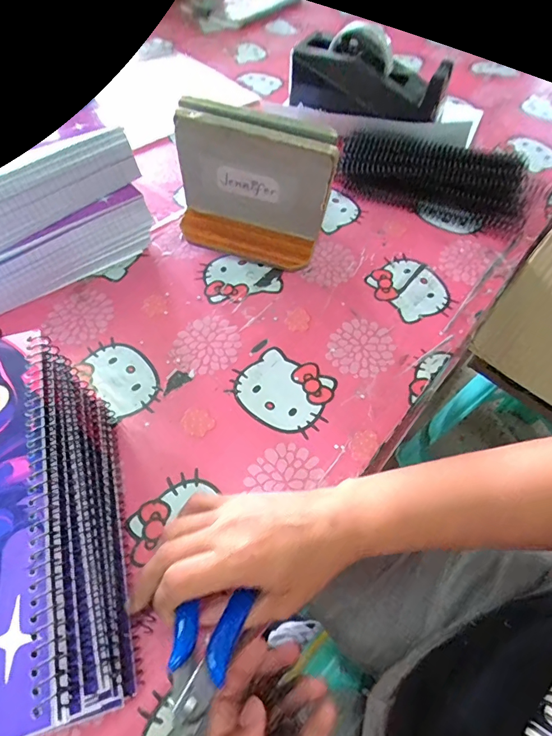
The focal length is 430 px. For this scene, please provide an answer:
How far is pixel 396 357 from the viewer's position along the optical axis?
399 mm

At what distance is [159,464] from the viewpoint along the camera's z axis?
339 mm

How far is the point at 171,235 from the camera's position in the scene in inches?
19.04

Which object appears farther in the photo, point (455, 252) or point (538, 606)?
point (455, 252)

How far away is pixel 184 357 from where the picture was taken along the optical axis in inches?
15.56

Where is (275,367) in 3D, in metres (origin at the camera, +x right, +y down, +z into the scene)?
(0.000, 0.000, 0.390)

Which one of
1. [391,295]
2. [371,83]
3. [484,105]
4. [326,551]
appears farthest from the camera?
[484,105]

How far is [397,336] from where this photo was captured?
1.348 feet

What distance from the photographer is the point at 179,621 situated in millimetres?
238

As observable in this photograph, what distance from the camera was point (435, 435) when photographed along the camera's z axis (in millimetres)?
1014

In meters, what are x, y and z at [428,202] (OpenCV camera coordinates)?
(0.181, -0.197, 0.508)

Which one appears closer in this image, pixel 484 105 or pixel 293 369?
pixel 293 369

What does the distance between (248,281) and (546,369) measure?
32.9 centimetres

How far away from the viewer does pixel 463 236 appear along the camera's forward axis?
1.606 feet

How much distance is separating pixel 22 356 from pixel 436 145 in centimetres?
51.2

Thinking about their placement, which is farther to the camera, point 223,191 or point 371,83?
point 371,83

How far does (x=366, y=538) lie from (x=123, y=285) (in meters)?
0.337

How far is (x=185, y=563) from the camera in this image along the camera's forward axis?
0.774ft

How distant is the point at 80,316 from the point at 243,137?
22.8 centimetres

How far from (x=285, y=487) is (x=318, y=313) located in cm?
17.6

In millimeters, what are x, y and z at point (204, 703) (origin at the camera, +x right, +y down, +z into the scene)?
(-34, 159, 203)

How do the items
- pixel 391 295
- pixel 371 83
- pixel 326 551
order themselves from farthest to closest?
pixel 371 83
pixel 391 295
pixel 326 551

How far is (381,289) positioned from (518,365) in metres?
0.173
